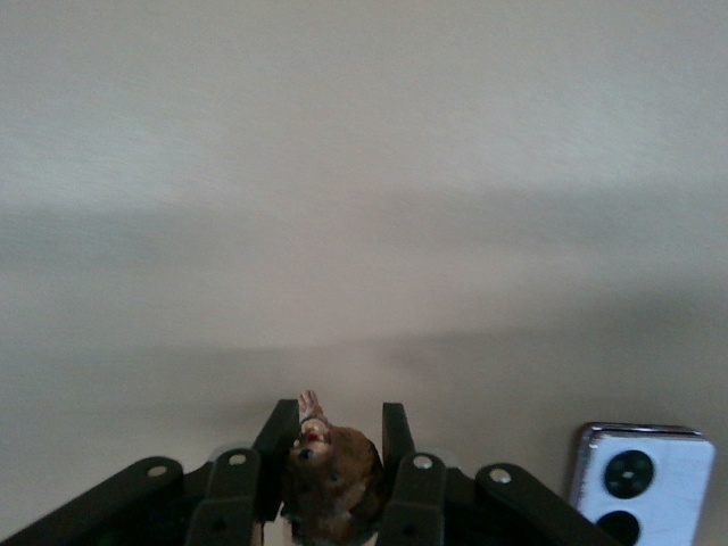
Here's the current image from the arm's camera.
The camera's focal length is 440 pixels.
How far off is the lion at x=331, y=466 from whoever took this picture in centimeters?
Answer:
12.1 cm
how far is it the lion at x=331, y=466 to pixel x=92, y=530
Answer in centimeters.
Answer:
5.6 cm
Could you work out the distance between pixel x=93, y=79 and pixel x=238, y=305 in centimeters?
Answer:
13.1 cm
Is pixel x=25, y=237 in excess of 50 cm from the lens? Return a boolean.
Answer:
False
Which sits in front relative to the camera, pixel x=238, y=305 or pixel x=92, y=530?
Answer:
Pixel x=92, y=530
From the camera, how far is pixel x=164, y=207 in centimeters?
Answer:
22.7 cm
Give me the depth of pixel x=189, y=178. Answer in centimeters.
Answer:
22.5 cm
